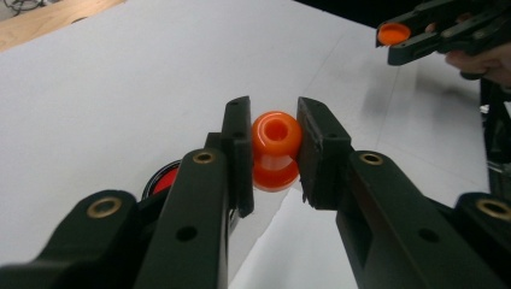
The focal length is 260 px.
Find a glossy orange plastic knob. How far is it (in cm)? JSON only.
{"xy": [275, 128], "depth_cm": 10.3}
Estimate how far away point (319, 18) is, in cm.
42.3
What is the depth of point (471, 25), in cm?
22.3
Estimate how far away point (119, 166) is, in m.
0.208
